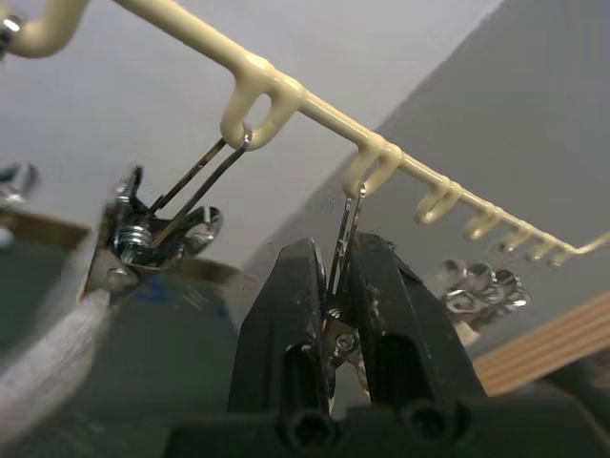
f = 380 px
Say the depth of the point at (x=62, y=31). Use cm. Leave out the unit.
10.8
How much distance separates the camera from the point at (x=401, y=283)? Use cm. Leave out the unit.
7.3
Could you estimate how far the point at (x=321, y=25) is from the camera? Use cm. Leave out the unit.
75.6
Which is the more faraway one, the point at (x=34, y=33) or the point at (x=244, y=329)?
point at (x=34, y=33)
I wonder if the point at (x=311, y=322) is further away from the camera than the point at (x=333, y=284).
No.
